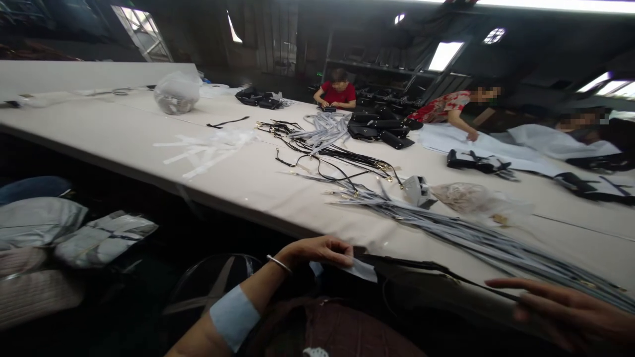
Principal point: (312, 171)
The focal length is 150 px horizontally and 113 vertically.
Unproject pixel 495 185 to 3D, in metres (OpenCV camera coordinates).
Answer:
(1.199, 0.118, 0.999)

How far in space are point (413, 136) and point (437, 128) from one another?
412 mm

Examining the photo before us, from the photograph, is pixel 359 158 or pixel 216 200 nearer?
pixel 216 200

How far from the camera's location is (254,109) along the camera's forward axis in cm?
152.5

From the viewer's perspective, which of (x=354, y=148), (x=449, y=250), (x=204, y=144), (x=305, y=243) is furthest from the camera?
(x=354, y=148)

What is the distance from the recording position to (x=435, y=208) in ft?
2.375

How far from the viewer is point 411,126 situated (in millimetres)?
1505

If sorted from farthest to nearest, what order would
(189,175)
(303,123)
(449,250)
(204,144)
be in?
(303,123) → (204,144) → (189,175) → (449,250)

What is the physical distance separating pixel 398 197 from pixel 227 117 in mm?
1473

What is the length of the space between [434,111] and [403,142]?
912 millimetres

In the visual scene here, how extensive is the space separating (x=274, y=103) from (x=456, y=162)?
171.9 cm

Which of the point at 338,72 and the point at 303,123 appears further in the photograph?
the point at 338,72

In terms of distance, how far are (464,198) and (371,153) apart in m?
0.574

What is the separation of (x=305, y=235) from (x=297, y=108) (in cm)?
170.2

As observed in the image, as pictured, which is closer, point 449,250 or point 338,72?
point 449,250

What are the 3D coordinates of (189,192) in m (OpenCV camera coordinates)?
(-0.590, 0.127, 0.726)

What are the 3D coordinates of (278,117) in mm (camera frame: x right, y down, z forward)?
(-323, -671, 1402)

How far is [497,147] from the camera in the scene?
145.1 cm

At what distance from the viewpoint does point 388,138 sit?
122.2 centimetres

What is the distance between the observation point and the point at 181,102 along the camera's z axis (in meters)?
1.193

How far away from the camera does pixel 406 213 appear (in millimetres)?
661

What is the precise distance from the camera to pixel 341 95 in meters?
1.855

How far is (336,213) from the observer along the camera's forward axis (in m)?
0.641
